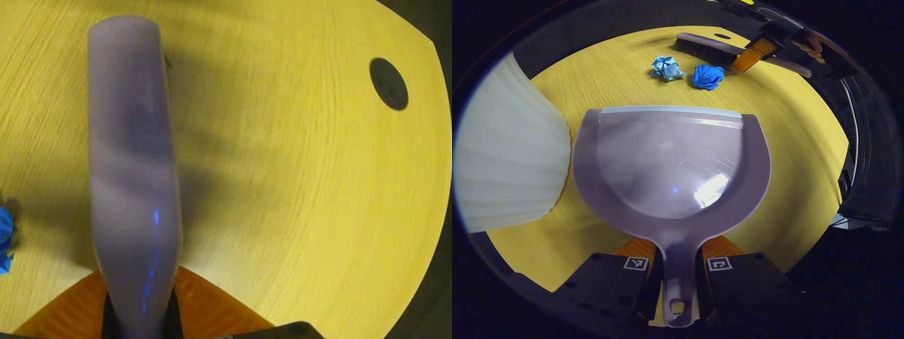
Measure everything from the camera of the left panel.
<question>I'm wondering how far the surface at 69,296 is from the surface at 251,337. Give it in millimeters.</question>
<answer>76</answer>
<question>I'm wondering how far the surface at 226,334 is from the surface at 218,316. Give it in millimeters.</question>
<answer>13</answer>
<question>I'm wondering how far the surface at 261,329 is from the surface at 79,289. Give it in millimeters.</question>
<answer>79</answer>
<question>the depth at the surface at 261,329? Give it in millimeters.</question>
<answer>86</answer>
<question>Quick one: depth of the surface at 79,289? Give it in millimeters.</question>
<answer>99</answer>
